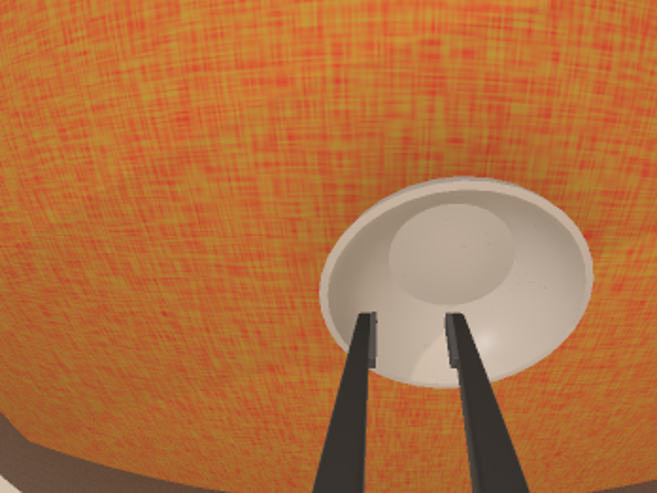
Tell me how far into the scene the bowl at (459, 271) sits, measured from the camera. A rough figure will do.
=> 17 centimeters
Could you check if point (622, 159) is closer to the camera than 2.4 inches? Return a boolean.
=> false
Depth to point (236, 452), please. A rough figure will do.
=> 31 centimeters
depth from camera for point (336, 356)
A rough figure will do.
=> 22 centimeters
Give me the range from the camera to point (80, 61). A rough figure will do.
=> 14 centimeters
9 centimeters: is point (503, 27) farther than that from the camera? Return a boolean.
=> true
